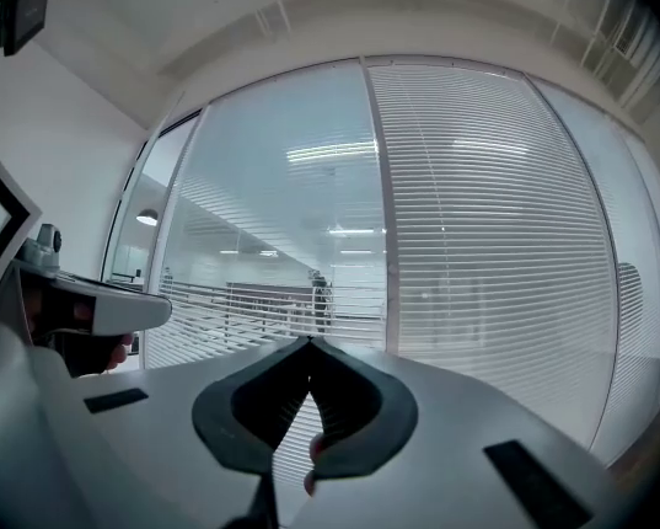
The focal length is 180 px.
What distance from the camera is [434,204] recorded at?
1.460ft

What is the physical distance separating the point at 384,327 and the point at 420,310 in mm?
96

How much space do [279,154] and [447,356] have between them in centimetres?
77.4

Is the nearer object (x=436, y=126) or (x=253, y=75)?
(x=436, y=126)

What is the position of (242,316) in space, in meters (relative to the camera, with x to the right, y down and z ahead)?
(-0.259, 0.163, 0.519)

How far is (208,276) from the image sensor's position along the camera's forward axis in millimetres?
558

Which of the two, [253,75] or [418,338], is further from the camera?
[253,75]

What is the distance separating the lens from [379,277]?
45.9 cm

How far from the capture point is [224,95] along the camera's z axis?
69.1cm

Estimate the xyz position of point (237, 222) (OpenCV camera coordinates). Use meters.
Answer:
(-0.307, -0.139, 0.560)

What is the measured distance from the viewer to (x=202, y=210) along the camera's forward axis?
1.952ft

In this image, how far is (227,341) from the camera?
515 millimetres

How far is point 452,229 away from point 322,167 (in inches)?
16.10

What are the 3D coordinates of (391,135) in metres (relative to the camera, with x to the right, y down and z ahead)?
(0.202, -0.393, 0.492)

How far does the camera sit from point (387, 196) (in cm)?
47.2

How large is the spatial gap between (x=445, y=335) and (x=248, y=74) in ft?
4.690

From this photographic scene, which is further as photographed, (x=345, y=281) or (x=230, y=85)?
(x=230, y=85)

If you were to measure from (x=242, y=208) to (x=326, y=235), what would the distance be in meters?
0.310

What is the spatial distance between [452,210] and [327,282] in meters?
0.378

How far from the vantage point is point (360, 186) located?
0.498 m

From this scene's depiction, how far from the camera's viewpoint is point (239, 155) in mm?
598
